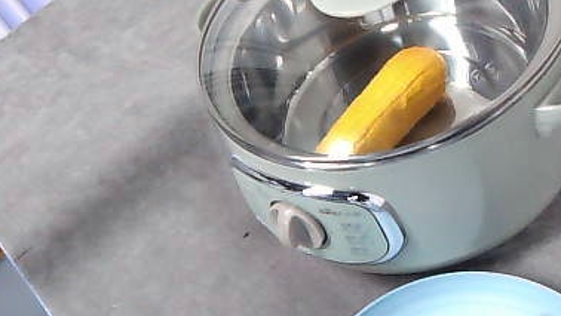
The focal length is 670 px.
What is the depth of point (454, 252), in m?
0.421
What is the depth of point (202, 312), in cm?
50.0
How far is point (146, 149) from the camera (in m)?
0.621
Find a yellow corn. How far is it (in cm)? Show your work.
Pixel: (405, 89)
Edges: (364, 90), (409, 130)
Apparent size = sqrt((409 - 364)^2 + (130 - 90)^2) = 60 px
Physical size: about 4.1 cm
Distance from the camera = focal length * physical size / apparent size = 670 * 4.1 / 60 = 45.8 cm
